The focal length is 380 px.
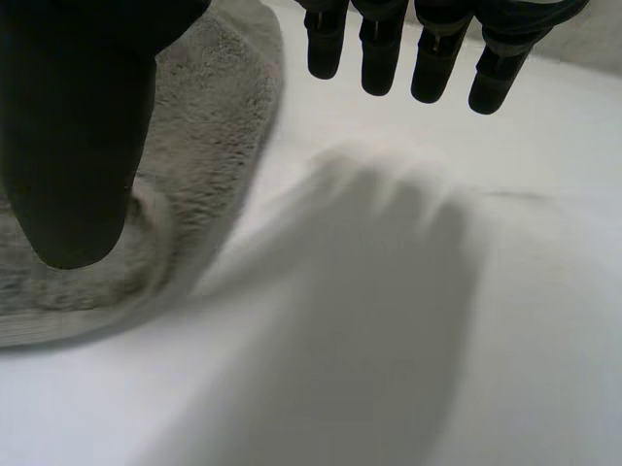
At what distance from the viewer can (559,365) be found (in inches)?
5.12

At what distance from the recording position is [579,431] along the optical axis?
0.372ft

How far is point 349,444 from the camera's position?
0.109m

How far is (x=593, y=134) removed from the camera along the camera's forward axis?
319 millimetres

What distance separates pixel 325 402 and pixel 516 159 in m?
0.218

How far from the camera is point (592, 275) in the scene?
0.558 ft

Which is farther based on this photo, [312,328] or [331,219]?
[331,219]

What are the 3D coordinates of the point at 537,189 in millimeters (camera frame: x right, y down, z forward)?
(137, -24, 226)

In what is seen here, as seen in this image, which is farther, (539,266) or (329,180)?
(329,180)

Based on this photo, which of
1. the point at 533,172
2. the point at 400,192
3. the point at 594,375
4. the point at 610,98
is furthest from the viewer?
the point at 610,98

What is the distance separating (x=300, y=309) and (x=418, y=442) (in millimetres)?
56

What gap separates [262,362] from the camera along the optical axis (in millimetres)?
126

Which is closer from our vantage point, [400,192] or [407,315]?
[407,315]

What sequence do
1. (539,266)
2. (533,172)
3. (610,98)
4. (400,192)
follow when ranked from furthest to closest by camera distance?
(610,98) > (533,172) > (400,192) > (539,266)

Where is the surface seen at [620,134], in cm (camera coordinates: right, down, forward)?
(27.1, -8.3, 32.9)

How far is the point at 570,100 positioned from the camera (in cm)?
39.6

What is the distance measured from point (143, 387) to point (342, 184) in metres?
0.132

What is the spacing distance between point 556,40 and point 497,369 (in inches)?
25.16

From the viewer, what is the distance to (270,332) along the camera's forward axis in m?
0.133

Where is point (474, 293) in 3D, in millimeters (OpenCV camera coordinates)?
(67, 26, 153)

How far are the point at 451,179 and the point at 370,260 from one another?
93 millimetres

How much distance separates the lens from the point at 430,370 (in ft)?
0.416

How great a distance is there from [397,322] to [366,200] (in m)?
0.074
